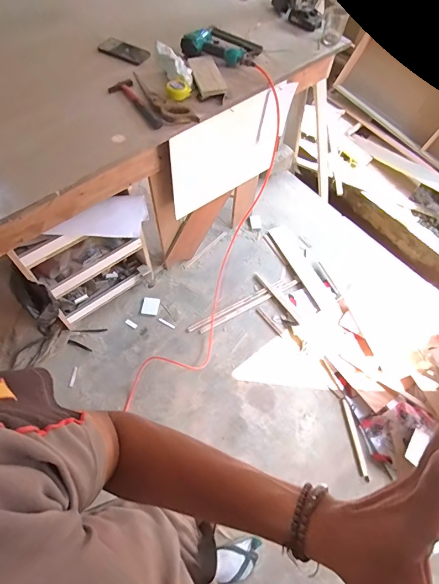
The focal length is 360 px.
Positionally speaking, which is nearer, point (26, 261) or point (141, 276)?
point (26, 261)

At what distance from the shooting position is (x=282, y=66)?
4.082 ft

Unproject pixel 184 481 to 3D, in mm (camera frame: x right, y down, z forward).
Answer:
(-32, 172, 328)

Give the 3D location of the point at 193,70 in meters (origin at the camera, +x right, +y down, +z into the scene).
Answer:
(-0.082, -0.704, 1.149)

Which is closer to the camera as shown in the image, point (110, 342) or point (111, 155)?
point (111, 155)

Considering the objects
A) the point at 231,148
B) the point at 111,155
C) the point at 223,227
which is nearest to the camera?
the point at 111,155

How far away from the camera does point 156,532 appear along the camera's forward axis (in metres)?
0.383

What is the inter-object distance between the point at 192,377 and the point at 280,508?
4.415 ft

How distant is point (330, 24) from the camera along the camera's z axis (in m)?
1.321

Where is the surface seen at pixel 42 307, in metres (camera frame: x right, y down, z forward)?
(-0.661, 0.057, 1.348)

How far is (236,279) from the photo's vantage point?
72.98 inches

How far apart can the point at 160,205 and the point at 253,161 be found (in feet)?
1.433

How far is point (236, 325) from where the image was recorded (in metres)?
1.726

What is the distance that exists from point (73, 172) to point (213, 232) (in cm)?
111.1

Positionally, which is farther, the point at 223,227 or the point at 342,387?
the point at 223,227

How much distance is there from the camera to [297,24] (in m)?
1.372

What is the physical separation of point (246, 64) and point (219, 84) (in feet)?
0.518

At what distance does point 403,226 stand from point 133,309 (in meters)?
1.996

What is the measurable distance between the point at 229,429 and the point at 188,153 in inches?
42.94

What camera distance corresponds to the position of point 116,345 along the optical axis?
5.576 ft

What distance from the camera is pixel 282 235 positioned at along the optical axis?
203.6cm

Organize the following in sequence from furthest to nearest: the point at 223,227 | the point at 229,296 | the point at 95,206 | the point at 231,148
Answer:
the point at 223,227 > the point at 229,296 > the point at 231,148 > the point at 95,206

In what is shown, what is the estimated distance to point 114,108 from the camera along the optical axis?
3.550ft
